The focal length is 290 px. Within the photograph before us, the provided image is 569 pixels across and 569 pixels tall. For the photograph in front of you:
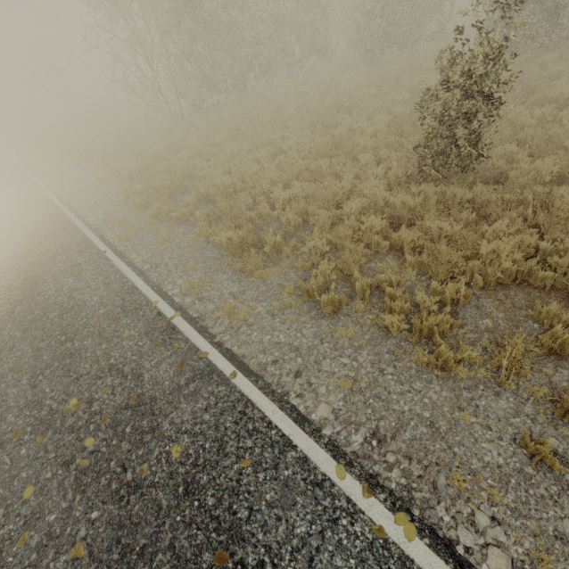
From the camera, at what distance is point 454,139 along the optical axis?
5.87m

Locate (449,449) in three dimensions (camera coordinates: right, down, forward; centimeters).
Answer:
(184, 184, 318)

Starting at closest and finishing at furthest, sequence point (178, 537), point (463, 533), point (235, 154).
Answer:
point (463, 533)
point (178, 537)
point (235, 154)

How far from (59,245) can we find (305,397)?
8.61 meters

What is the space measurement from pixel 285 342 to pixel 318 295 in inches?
41.4

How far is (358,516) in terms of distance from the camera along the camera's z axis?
2.81m

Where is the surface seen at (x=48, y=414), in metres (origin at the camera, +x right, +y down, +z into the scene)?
(-3.53, 1.94, 4.27)

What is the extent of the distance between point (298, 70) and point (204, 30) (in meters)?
7.94

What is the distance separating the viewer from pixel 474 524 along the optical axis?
2.71m

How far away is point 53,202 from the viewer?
37.1ft

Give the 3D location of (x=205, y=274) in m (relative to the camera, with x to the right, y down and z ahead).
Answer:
(-1.74, -0.23, 6.31)

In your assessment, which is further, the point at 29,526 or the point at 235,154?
the point at 235,154

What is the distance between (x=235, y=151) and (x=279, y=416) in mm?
9993

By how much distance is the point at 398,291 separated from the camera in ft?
14.9

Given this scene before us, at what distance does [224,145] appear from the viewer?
1114 centimetres

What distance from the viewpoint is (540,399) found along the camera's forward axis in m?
3.33

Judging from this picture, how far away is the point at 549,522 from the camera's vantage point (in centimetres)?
264

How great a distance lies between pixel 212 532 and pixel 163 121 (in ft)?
63.1

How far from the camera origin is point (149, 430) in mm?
3817

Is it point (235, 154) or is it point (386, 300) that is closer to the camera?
point (386, 300)

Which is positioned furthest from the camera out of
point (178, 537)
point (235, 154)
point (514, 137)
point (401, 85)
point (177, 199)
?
point (401, 85)
